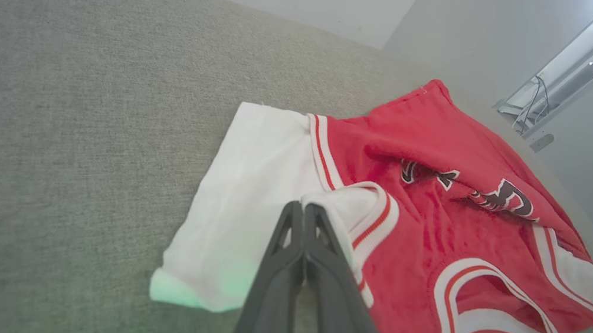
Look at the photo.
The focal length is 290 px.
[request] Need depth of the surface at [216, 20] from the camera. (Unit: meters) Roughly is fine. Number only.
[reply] 0.26
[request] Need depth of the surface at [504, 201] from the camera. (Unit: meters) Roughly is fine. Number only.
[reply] 0.25
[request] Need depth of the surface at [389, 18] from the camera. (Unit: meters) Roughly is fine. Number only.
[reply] 0.69
